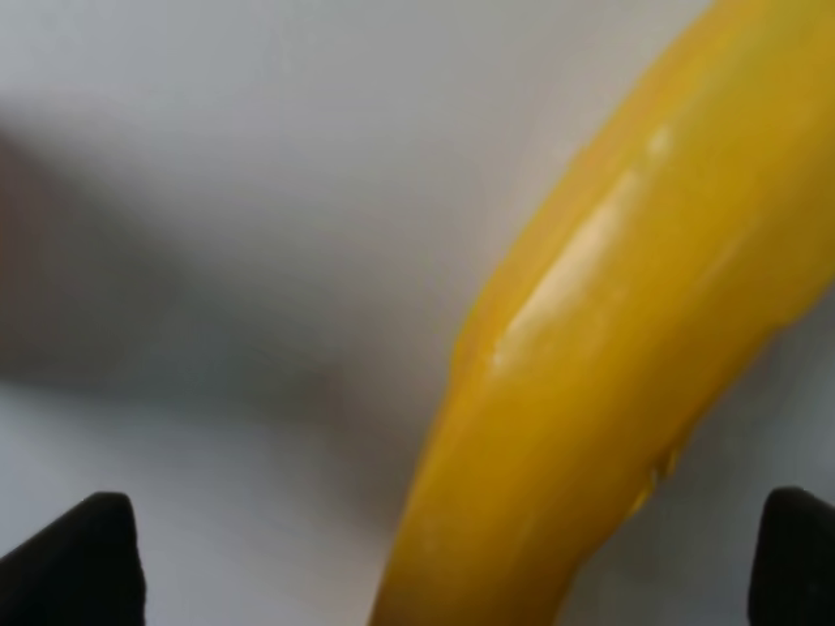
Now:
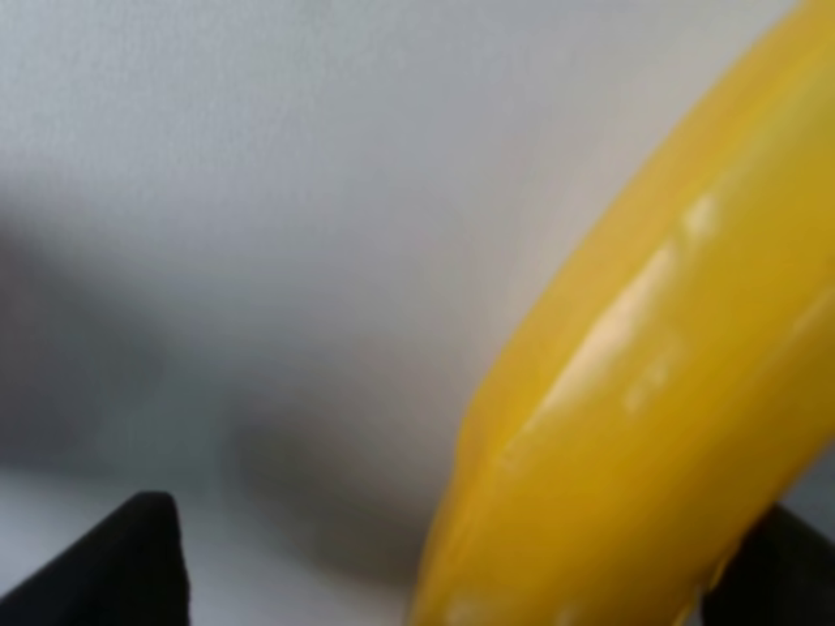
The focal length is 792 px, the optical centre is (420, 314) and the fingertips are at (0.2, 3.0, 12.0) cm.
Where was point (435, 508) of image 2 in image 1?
[431, 420]
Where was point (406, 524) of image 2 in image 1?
[406, 440]
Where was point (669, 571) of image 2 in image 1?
[625, 458]
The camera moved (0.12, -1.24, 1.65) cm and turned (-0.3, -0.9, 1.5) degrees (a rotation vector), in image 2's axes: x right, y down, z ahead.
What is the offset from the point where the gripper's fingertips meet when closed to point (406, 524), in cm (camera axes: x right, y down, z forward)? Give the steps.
Match in image 1: (406, 440)
Lens distortion: small
With the camera's turn undone = (406, 440) rotated by (0.3, 0.9, -1.5) degrees = (422, 436)
Parallax in y = 436 - 524 = -88 px
Pixels from centre = 436 - 314 = 122 px
Depth = (focal length × move down - pixels from centre × move ahead) / parallax = (792 × (-1.24) - 122 × 1.65) / (-88) = (-982.08 - 201.3) / (-88) = -1183.38 / (-88) = 13.4 cm
Right of the camera = (x - centre x) × depth / focal length = (406 - 420) × 13.4 / 792 = -0.2 cm
Down from the camera = (y - centre y) × depth / focal length = (524 - 314) × 13.4 / 792 = 3.6 cm
Offset = (right, down, depth) - fingertips = (-0.2, 3.6, 13.4) - (0.2, 3.0, 12.0) = (-0.4, 0.6, 1.4) cm
Is that point where the fingertips would close? maybe
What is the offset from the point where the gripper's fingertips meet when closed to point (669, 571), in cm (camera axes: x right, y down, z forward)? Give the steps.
Match in image 1: (625, 458)
Lens distortion: small
With the camera's turn undone = (625, 458) rotated by (0.3, 0.9, -1.5) degrees = (642, 449)
Parallax in y = 449 - 571 = -122 px
Pixels from centre = 449 - 314 = 135 px
Depth = (focal length × move down - pixels from centre × move ahead) / parallax = (792 × (-1.24) - 135 × 1.65) / (-122) = (-982.08 - 222.75) / (-122) = -1204.83 / (-122) = 9.9 cm
Right of the camera = (x - centre x) × depth / focal length = (669 - 420) × 9.9 / 792 = 3.1 cm
Down from the camera = (y - centre y) × depth / focal length = (571 - 314) × 9.9 / 792 = 3.2 cm
Offset = (right, down, depth) - fingertips = (3.1, 3.2, 9.9) - (0.2, 3.0, 12.0) = (2.9, 0.2, -2.1) cm
Is that point where the fingertips would close? maybe
